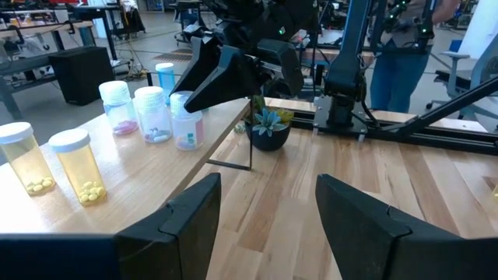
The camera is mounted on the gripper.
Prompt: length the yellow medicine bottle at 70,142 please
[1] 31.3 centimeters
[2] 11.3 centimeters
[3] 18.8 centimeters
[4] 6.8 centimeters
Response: [4]

